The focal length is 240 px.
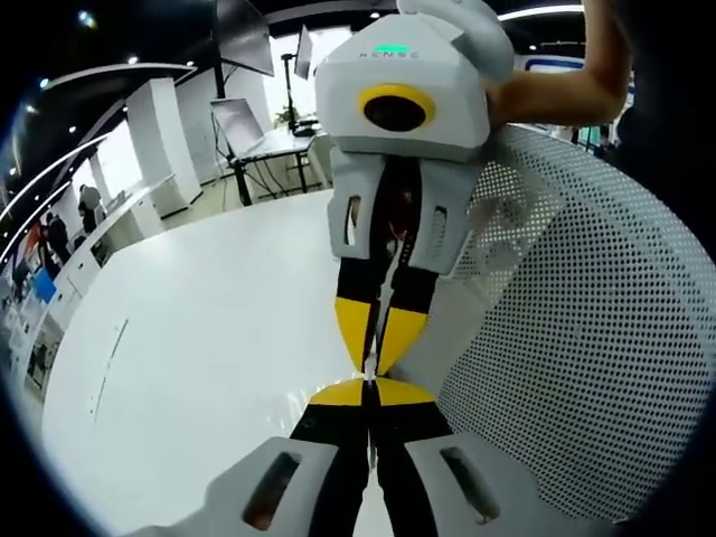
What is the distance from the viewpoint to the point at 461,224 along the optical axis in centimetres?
11.4

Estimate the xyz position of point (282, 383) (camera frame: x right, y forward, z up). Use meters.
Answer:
(-0.102, 0.257, -0.141)

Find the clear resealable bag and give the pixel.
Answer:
(374,360)

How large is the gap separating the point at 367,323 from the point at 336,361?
0.546ft

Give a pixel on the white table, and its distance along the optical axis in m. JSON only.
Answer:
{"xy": [190, 337], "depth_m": 0.314}

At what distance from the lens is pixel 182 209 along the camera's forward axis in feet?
10.41

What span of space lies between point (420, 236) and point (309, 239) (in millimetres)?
401

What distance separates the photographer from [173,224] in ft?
9.07

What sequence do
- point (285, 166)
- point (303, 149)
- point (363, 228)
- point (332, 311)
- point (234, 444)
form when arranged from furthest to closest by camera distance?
1. point (285, 166)
2. point (303, 149)
3. point (332, 311)
4. point (234, 444)
5. point (363, 228)

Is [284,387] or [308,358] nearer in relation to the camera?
[284,387]

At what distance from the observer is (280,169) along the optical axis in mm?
2575

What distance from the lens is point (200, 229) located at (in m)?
0.62

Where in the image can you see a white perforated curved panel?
(594, 314)

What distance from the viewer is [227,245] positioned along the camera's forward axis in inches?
20.47

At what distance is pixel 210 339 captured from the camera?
1.019 feet

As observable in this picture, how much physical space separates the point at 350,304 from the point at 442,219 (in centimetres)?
7.0

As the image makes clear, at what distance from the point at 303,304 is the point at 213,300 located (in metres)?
0.19

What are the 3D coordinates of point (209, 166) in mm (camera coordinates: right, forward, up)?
(-3140, 3725, 2086)

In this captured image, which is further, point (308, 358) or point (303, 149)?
point (303, 149)

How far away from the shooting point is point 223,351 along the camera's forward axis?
0.961 ft
